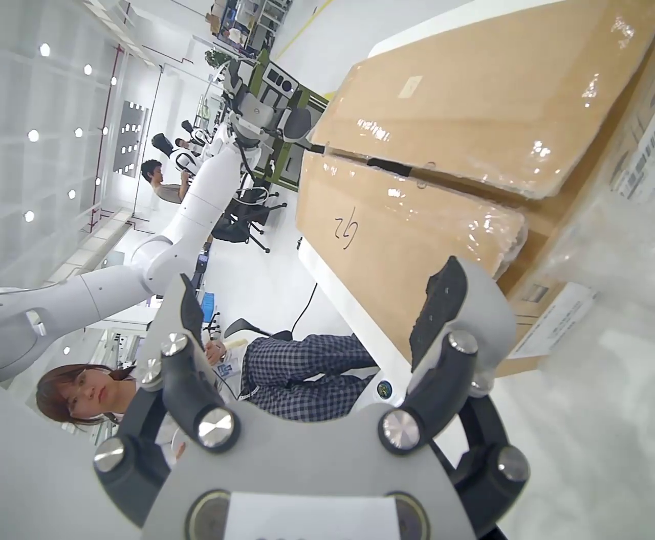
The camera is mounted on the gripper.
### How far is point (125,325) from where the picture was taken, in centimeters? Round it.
420 cm

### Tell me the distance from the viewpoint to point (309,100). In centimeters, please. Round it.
151 cm

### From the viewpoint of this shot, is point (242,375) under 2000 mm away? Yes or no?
yes

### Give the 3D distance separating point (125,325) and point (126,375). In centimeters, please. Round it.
446 cm

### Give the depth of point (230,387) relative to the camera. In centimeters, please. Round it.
93 cm

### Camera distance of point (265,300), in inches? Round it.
98 in

